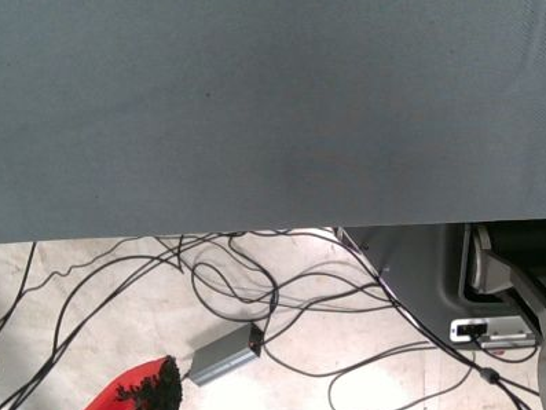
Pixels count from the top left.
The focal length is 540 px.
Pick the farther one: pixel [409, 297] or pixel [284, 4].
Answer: pixel [409, 297]
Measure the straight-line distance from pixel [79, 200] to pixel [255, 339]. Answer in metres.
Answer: 1.227 m
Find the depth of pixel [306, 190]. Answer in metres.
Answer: 0.239 m
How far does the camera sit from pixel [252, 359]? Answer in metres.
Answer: 1.405 m
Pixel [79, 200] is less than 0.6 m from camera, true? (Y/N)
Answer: Y
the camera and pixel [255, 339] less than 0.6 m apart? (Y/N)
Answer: N
